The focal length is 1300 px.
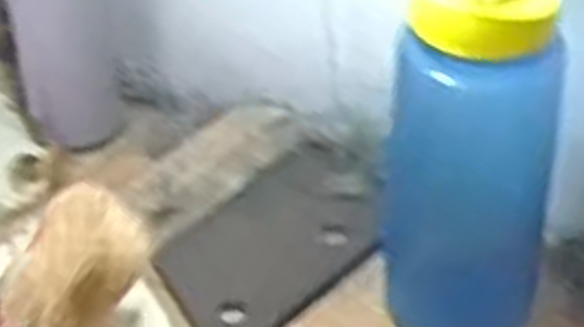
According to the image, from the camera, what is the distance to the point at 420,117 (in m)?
0.639

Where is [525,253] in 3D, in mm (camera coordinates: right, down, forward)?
(119, 46, 679)

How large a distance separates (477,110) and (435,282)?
10.6cm

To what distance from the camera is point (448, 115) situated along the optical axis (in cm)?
63.3

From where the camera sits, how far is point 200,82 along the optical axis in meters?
0.959

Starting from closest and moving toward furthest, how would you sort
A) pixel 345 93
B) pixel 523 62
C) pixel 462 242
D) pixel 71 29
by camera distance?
1. pixel 523 62
2. pixel 462 242
3. pixel 345 93
4. pixel 71 29

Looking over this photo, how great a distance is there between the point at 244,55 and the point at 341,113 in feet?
0.542

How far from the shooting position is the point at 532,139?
0.643 meters

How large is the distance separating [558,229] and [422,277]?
0.093m

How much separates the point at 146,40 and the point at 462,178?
362 millimetres

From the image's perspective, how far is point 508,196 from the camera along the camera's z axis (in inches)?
25.96

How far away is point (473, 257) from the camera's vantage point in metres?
0.676

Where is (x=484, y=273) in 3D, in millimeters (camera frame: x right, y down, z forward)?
(98, 56, 681)

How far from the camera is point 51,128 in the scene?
0.944m

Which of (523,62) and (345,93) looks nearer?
(523,62)

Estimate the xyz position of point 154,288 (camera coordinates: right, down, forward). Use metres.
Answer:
(-0.077, 0.070, 0.725)

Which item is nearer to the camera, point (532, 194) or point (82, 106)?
point (532, 194)

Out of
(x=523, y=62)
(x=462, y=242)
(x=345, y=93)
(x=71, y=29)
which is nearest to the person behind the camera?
(x=523, y=62)

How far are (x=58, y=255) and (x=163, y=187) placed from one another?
0.223 metres

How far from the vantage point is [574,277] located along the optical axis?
0.721 m

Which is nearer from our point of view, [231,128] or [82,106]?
[231,128]

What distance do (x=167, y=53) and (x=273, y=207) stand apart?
223mm

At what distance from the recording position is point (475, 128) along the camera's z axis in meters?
0.635
